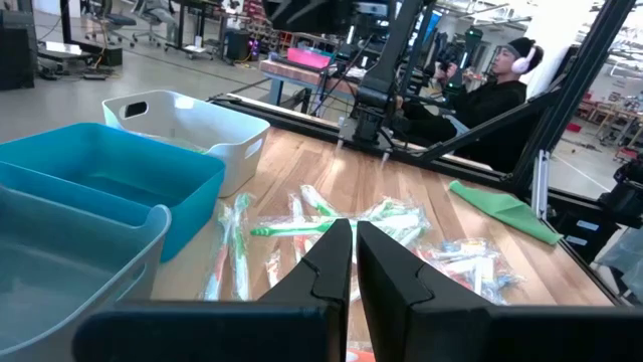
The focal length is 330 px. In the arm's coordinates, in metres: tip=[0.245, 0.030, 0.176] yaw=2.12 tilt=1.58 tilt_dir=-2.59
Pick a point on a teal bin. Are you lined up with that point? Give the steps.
Teal bin: at (146, 172)
Spot straight below the gripper: below the picture
Error right in the picture ≈ -0.215 m
Error up in the picture ≈ 0.297 m
Picture right, in the arm's axes = (cos(yaw), sin(yaw)) = (cos(2.12), sin(2.12)) = (-0.522, 0.853)
Picture up, in the arm's axes = (-sin(yaw), cos(yaw)) = (-0.853, -0.522)
Move = error right * picture right + error up * picture up = -0.215 * (-0.522, 0.853) + 0.297 * (-0.853, -0.522) = (-0.141, -0.338) m
New position = tip + move = (0.245, 0.030) + (-0.141, -0.338) = (0.104, -0.308) m
Length of the move = sqrt((-0.141)^2 + (-0.338)^2) = 0.366 m
Lined up (within 0.02 m)? 0.366 >= 0.02, so no
